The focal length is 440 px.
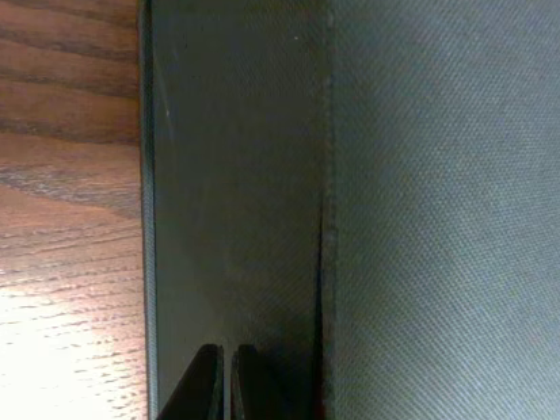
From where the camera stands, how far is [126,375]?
0.146 metres

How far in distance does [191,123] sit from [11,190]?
56 mm

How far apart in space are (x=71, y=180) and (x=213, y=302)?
59 millimetres

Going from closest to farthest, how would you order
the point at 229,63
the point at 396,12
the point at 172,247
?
the point at 396,12, the point at 229,63, the point at 172,247

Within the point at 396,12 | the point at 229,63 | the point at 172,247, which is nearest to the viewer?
the point at 396,12

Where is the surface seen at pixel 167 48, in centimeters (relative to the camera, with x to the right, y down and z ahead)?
(-3.1, -4.4, 11.7)

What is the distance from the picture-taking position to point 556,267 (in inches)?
3.89

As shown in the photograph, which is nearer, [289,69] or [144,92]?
[289,69]

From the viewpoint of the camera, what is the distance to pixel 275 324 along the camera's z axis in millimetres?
83

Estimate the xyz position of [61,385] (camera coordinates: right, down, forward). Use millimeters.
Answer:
(-70, 57, 134)

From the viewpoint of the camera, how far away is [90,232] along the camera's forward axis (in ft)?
0.425

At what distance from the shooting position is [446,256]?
0.261ft

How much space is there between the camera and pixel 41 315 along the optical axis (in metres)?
0.126

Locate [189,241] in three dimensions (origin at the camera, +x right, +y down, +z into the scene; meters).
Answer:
(-0.024, 0.008, 0.113)

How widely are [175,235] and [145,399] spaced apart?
2.80 inches

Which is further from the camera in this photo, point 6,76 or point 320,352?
point 6,76

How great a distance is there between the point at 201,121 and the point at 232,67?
1.7 cm

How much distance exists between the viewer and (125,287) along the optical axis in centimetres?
13.9

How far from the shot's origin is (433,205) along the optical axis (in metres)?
0.077

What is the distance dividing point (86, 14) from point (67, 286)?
0.080m

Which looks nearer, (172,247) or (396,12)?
(396,12)

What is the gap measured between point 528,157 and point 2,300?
0.136 meters

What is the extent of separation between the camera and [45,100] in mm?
115
